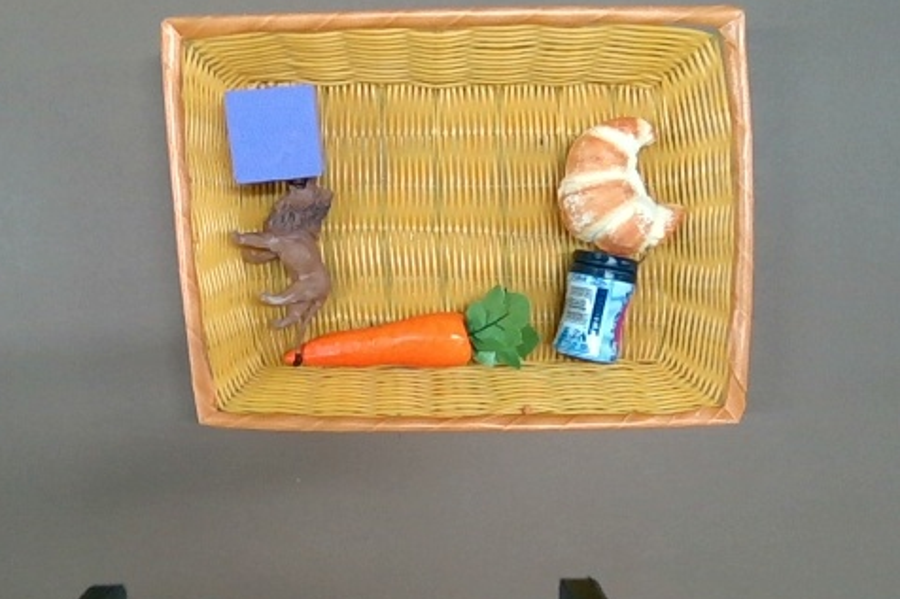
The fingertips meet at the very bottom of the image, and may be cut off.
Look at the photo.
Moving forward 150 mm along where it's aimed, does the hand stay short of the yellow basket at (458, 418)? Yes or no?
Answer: Yes.
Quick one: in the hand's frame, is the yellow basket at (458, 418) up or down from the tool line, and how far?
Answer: Down: 48 mm.
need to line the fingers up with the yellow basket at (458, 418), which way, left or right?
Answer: Right.
